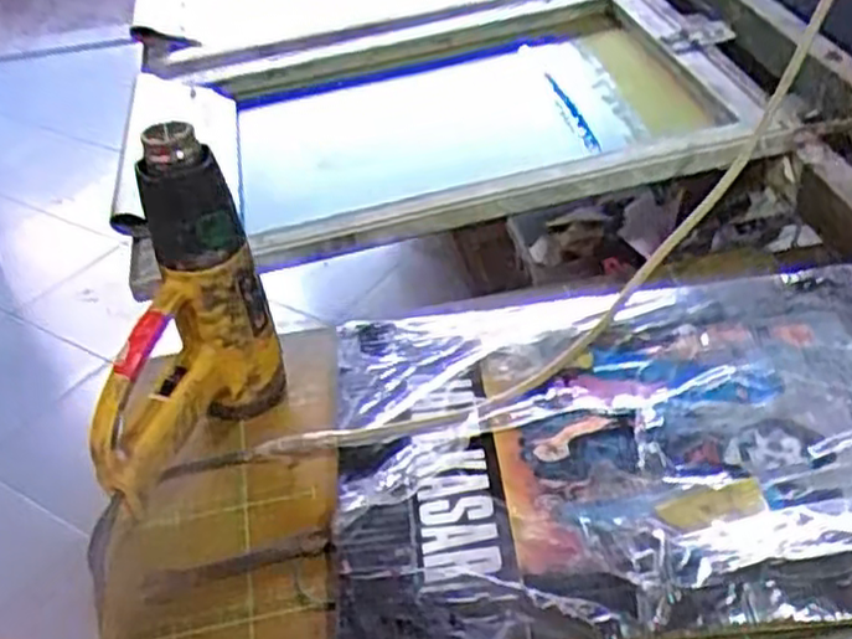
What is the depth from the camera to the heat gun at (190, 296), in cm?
63.0
